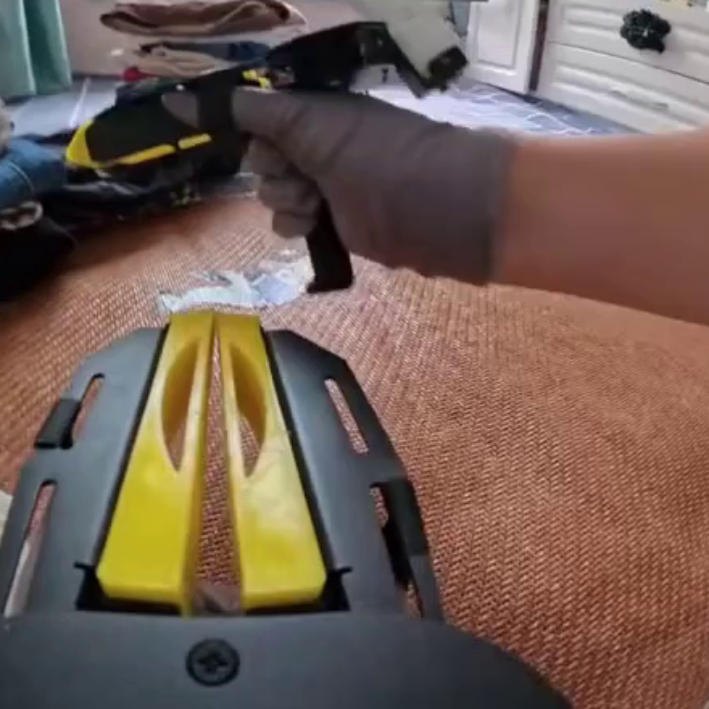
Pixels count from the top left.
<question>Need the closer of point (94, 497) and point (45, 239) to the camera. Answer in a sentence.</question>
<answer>It's point (94, 497).</answer>
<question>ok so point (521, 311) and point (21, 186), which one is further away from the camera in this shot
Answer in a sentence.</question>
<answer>Point (521, 311), it's more distant.</answer>
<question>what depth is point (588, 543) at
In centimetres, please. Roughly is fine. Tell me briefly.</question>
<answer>Around 27 centimeters.</answer>
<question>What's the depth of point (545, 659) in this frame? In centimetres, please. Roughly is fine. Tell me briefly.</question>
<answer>20 centimeters from the camera.</answer>
